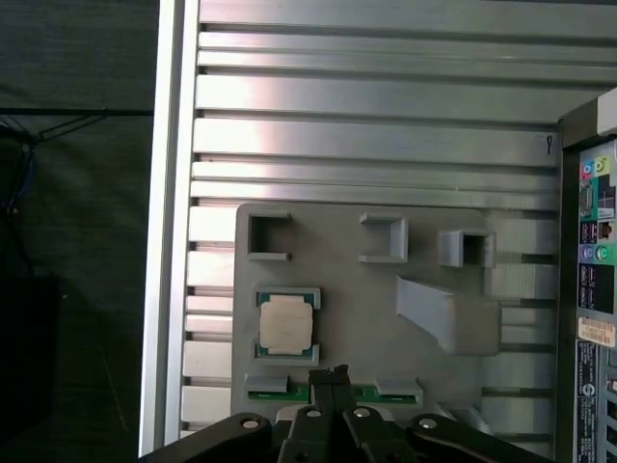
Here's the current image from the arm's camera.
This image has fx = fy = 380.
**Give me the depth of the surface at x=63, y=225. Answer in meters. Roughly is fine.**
1.21 meters

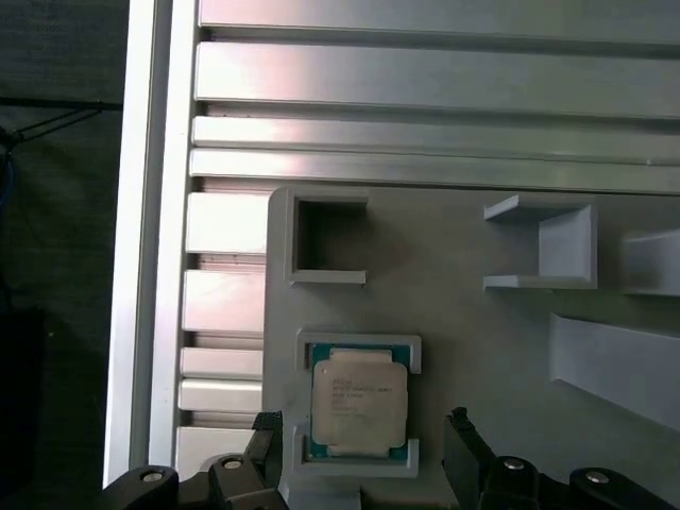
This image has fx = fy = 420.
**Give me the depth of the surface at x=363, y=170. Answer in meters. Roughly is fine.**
0.22 meters

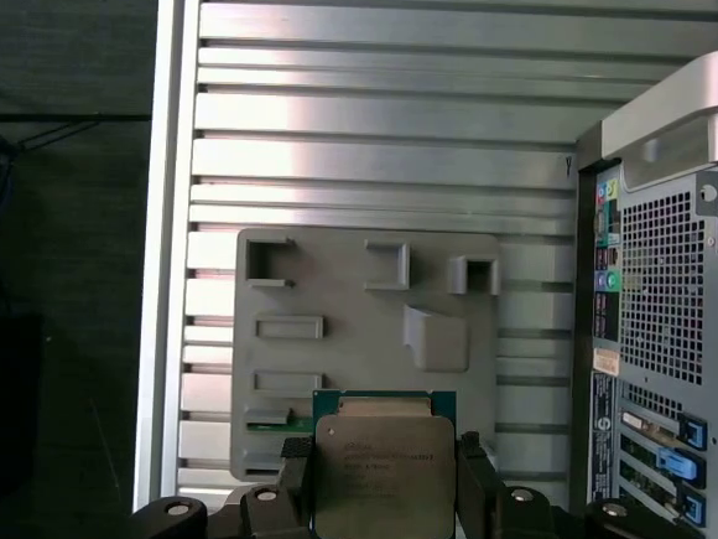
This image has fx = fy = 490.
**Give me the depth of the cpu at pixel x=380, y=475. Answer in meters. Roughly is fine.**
0.15 meters

